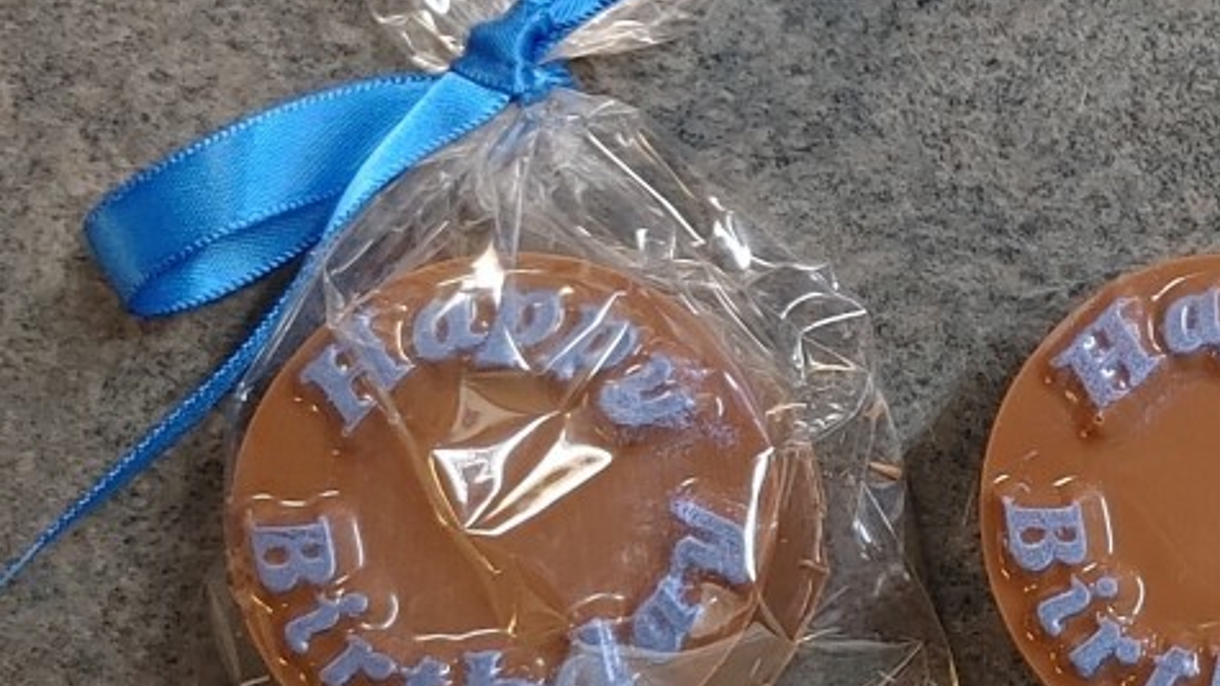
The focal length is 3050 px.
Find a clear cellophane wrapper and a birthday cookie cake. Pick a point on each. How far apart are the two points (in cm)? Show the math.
Clear cellophane wrapper: pixel (758, 659), depth ≈ 29.6 cm
Birthday cookie cake: pixel (525, 522), depth ≈ 29.2 cm
Difference across the image ≈ 2.6 cm
Depth difference = 29.6 − 29.2 = 0.4 cm
Straight-line distance = √(difference across the image² + depth difference²) = √(2.6² + 0.4²) = 2.6 cm
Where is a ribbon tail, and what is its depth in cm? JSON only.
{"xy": [147, 448], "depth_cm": 30.1}
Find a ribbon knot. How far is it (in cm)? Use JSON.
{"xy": [514, 55], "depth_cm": 29.9}
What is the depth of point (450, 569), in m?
0.292
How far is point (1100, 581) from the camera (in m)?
0.290
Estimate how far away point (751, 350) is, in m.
0.301
